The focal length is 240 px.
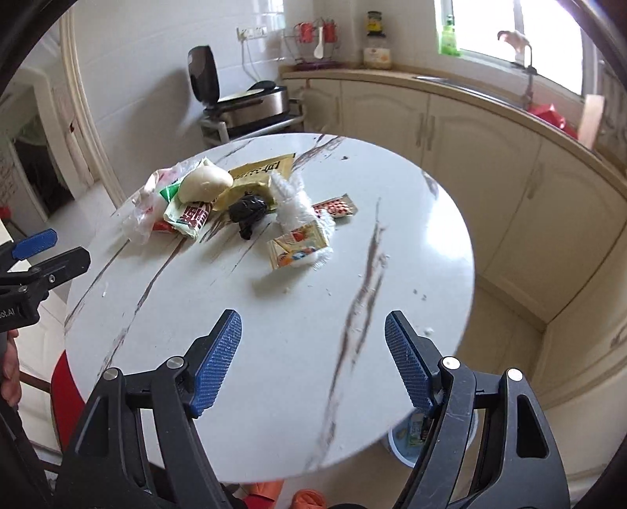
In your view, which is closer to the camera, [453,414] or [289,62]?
[453,414]

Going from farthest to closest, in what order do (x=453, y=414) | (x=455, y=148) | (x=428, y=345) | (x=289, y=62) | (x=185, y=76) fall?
(x=289, y=62) → (x=185, y=76) → (x=455, y=148) → (x=428, y=345) → (x=453, y=414)

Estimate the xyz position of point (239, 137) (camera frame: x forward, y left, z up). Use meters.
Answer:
(0.837, 0.279, 0.453)

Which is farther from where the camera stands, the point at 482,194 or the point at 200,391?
the point at 482,194

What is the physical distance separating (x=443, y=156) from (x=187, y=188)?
2.694ft

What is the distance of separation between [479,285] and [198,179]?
1.099 m

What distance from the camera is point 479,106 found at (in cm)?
50.0

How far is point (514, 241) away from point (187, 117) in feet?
4.694

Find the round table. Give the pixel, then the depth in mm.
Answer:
[412,243], 210 mm

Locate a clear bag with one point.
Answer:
[143,223]

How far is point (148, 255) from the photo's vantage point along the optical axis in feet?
0.782

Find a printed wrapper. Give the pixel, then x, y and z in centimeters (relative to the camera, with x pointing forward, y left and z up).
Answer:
[188, 219], at (24.1, 13.5, 3.7)

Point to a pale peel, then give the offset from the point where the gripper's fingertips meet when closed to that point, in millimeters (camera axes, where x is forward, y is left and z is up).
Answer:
(206,182), offset (113, 117, 115)

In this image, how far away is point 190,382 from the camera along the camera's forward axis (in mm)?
66

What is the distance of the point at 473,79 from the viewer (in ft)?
2.452

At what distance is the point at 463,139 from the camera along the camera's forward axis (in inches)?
24.29

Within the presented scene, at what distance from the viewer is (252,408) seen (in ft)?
0.413

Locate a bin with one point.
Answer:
(404, 443)

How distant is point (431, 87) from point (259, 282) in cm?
82.3

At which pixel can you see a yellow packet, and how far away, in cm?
(259, 172), 26.2 cm

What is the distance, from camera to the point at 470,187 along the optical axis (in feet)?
2.282

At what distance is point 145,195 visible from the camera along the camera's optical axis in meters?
0.274

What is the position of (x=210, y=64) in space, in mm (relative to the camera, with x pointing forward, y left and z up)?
(596, 352, 663)
